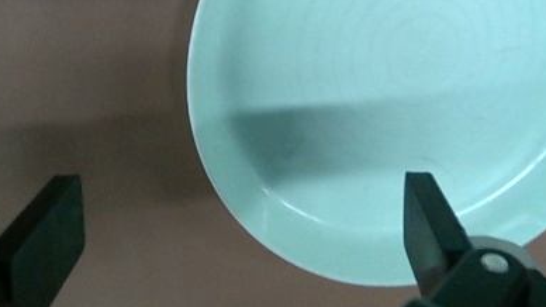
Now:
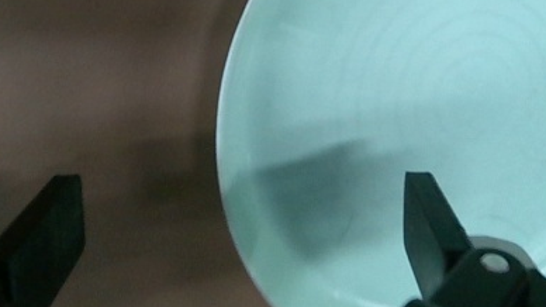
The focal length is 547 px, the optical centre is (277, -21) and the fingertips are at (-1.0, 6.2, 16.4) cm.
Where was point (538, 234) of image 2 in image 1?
[463, 178]
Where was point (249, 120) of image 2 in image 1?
[218, 56]
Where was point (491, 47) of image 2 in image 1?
[443, 10]
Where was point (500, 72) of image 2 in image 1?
[448, 34]
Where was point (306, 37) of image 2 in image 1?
out of view
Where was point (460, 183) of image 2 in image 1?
[401, 129]
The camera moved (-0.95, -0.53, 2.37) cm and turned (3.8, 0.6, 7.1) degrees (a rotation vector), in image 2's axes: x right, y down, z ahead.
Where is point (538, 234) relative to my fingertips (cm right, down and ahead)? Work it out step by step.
Same point in image 1: (463, 178)
Lens distortion: small
With the camera's turn undone = (463, 178) rotated by (-3.8, -0.6, -7.1) degrees = (487, 194)
Parallax in x = 487 - 538 = -51 px
Pixels from centre = 487 - 277 = 210 px
Depth = (focal length * move right - pixels from centre * move ahead) / parallax = (547 * (-0.95) - 210 * 2.37) / (-51) = (-519.65 - 497.7) / (-51) = -1017.35 / (-51) = 19.9 cm
Right of the camera = (x - centre x) * depth / focal length = (538 - 277) * 19.9 / 547 = 9.5 cm
Down from the camera = (y - centre y) * depth / focal length = (234 - (-21)) * 19.9 / 547 = 9.3 cm
From the fingertips = (right, down, depth) - fingertips = (9.5, 9.3, 19.9) - (-1.0, 6.2, 16.4) = (10.5, 3.1, 3.5) cm
Between the fingers? no
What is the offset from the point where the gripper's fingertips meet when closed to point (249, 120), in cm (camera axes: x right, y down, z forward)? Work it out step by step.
Same point in image 1: (218, 56)
Lens distortion: small
With the camera's turn undone = (218, 56) rotated by (-3.8, -0.6, -7.1) degrees = (224, 101)
Parallax in x = 224 - 249 = -25 px
Pixels from centre = 224 - 277 = -53 px
Depth = (focal length * move right - pixels from centre * move ahead) / parallax = (547 * (-0.95) - (-53) * 2.37) / (-25) = (-519.65 - (-125.61)) / (-25) = -394.04 / (-25) = 15.8 cm
Right of the camera = (x - centre x) * depth / focal length = (249 - 277) * 15.8 / 547 = -0.8 cm
Down from the camera = (y - centre y) * depth / focal length = (120 - (-21)) * 15.8 / 547 = 4.1 cm
From the fingertips = (right, down, depth) - fingertips = (-0.8, 4.1, 15.8) - (-1.0, 6.2, 16.4) = (0.2, -2.1, -0.6) cm
Between the fingers? no
